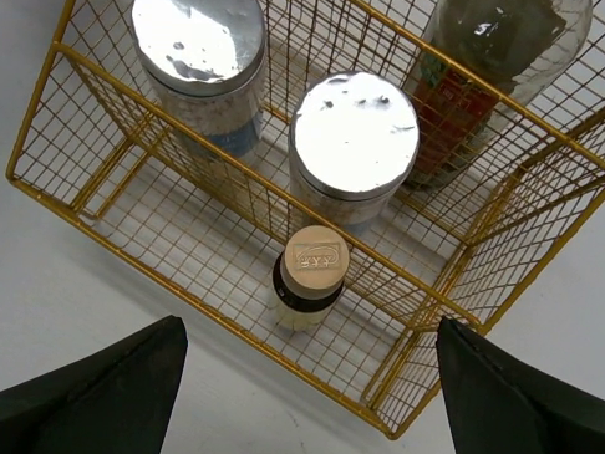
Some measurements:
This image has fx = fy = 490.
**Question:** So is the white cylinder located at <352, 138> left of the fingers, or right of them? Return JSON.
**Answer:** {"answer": "right"}

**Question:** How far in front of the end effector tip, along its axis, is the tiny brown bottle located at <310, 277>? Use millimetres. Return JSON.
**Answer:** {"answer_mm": 43}

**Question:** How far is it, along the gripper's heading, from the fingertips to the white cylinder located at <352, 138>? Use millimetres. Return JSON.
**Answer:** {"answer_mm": 99}

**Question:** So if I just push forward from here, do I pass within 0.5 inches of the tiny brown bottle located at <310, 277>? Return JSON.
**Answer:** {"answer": false}

